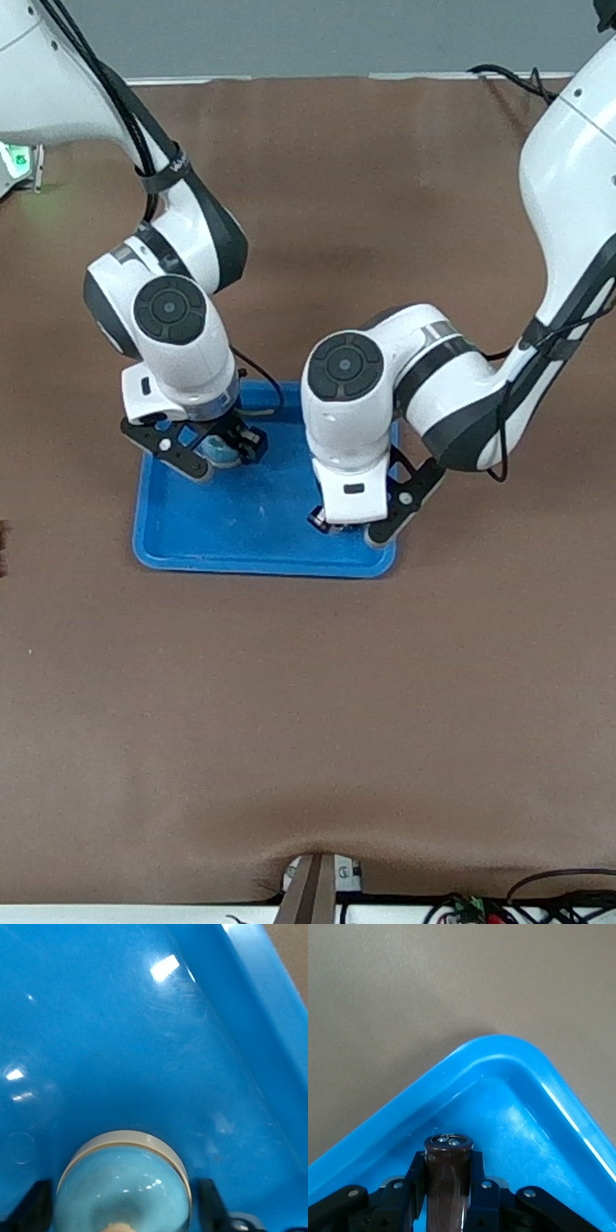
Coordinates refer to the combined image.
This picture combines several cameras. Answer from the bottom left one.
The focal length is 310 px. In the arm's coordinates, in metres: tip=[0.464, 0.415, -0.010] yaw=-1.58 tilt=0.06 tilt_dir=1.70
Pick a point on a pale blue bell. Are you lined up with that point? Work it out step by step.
Pale blue bell: pixel (122, 1204)
Where the gripper would land: (124, 1190)
Gap right in the image ~ 0.004 m
Gap up in the image ~ 0.014 m, ignoring height (the point only appears below the landing spot because of the viewpoint)
Image right, in the arm's axes = (cos(yaw), sin(yaw)) = (cos(-1.58), sin(-1.58)) = (-0.009, -1.000)
Image up, in the arm's axes = (-sin(yaw), cos(yaw)) = (1.000, -0.009)
Move = gap right * image right + gap up * image up = 0.004 * (-0.009, -1.000) + 0.014 * (1.000, -0.009) = (0.014, -0.004) m
Goal = tip + move = (0.464, 0.415) + (0.014, -0.004) = (0.478, 0.411) m
Length of the move = sqrt(0.014**2 + (-0.004)**2) = 0.015 m
Lined up (within 0.02 m)? 0.015 < 0.02, so yes
